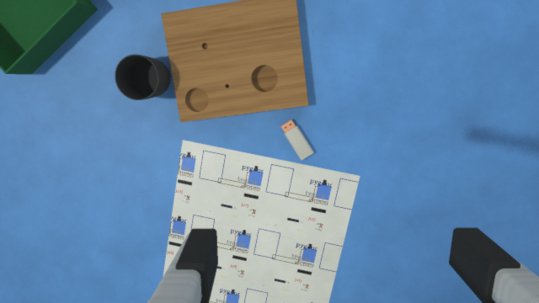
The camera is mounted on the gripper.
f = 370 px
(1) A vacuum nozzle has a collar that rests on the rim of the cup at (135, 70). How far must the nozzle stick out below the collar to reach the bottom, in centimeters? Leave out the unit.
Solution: 4
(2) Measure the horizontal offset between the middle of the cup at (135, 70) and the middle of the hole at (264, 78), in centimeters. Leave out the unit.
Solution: 13
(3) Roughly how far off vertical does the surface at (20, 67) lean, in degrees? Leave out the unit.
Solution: 0
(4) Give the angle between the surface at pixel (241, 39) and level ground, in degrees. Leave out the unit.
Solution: 0
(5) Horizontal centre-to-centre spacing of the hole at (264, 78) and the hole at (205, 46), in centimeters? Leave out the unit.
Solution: 7
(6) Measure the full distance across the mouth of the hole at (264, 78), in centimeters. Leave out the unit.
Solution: 3
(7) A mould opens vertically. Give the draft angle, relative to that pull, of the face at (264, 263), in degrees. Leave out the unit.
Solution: 90
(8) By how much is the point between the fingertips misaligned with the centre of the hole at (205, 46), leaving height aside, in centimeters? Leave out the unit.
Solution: 14
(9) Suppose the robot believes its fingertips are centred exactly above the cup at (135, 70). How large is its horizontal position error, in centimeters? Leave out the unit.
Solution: 19
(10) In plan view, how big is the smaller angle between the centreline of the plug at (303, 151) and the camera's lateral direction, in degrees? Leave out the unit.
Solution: 57
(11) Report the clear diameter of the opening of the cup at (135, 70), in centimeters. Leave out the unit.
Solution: 4
